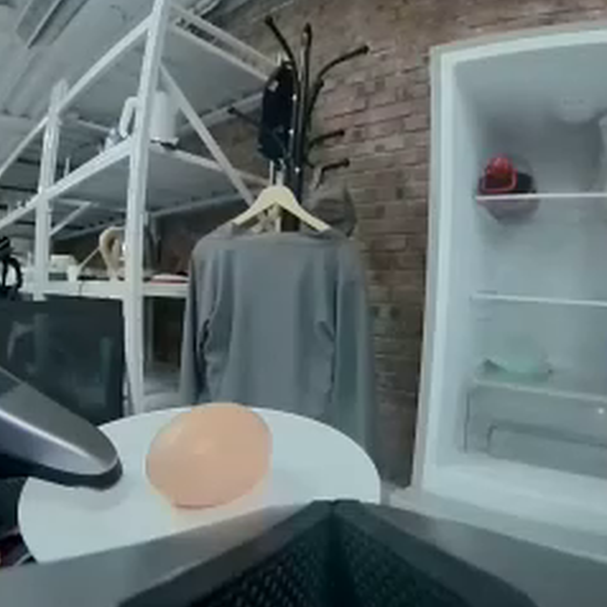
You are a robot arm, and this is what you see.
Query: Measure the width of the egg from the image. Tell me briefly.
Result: Just about 5.1 cm.
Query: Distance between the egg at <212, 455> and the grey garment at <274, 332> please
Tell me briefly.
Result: Around 78.4 cm, point to point.
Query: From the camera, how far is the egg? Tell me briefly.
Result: It's about 15.1 cm away.
